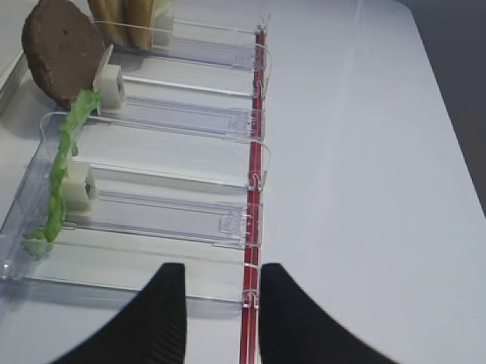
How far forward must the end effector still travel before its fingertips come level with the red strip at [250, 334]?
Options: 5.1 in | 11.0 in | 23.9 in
5.1 in

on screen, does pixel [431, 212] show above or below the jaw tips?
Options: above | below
above

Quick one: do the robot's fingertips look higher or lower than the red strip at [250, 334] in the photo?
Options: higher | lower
higher

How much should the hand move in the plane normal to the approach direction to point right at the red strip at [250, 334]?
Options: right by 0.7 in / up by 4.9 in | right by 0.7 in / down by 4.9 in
right by 0.7 in / down by 4.9 in

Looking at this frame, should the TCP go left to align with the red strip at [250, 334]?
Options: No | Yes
No

